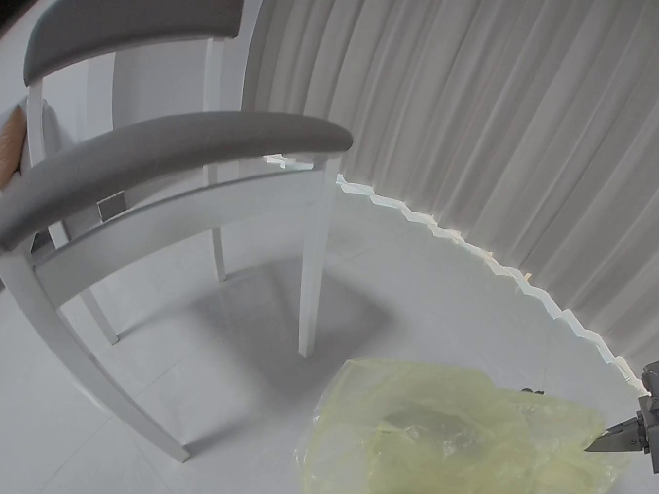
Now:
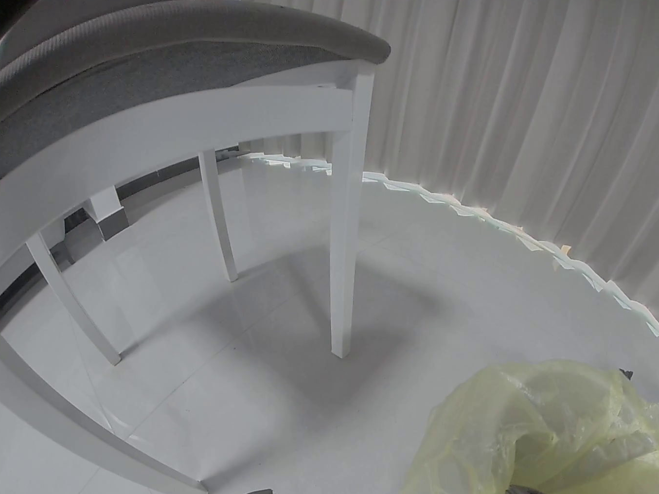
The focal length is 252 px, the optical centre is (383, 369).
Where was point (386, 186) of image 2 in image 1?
[372, 200]
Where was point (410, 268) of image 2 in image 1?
[376, 285]
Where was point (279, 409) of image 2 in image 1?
[252, 394]
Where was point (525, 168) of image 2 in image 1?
[500, 200]
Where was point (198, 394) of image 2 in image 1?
[186, 376]
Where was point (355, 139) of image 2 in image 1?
[324, 202]
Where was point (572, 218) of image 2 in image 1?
[538, 249]
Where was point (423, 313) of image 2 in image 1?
[380, 326]
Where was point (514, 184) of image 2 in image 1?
[488, 213]
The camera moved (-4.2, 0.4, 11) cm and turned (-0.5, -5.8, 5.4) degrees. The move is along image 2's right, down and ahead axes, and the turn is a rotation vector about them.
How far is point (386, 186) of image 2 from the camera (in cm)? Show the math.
In image 1: (372, 200)
Lens distortion: too large to triangulate
Depth by eye ~ 117.5 cm
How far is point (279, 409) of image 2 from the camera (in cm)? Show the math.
In image 1: (252, 394)
Lens distortion: too large to triangulate
Depth by eye ~ 38.4 cm
